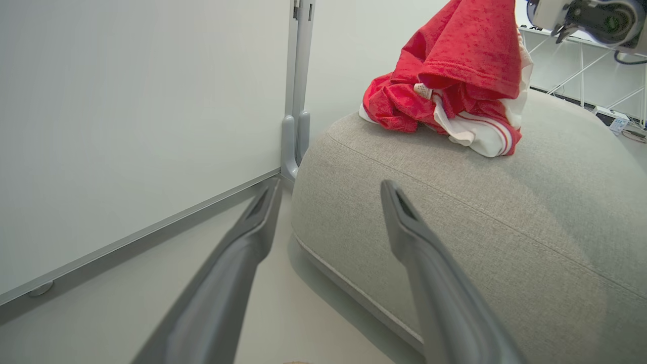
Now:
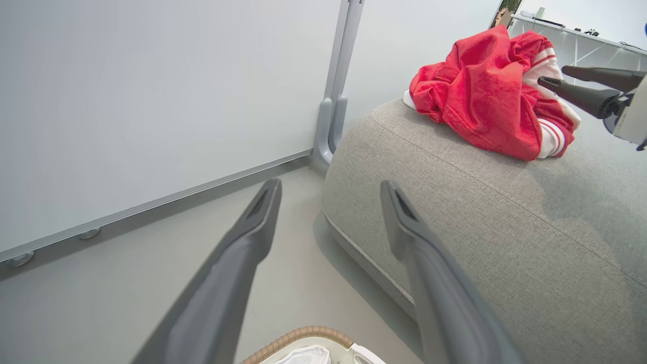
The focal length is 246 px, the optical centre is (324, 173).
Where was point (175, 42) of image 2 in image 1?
[113, 77]
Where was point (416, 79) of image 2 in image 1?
[368, 91]
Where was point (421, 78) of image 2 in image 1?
[374, 89]
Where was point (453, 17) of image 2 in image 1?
[404, 26]
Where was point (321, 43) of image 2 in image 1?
[274, 63]
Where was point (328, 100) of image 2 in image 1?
[290, 117]
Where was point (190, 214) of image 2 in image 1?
[153, 253]
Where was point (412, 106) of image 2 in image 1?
[367, 118]
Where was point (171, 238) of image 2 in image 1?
[133, 283]
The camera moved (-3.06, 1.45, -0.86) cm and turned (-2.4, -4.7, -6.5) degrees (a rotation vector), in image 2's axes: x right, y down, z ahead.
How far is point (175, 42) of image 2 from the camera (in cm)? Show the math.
In image 1: (113, 77)
Lens distortion: too large to triangulate
Estimated depth ~ 37.2 cm
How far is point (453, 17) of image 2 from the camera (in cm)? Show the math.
In image 1: (404, 26)
Lens distortion: small
Without the rotation = (404, 26) rotated by (2.4, 4.7, 6.5) degrees = (447, 18)
Disparity in x = 447 - 453 = -6 px, too small to triangulate
Estimated depth ~ 90.3 cm
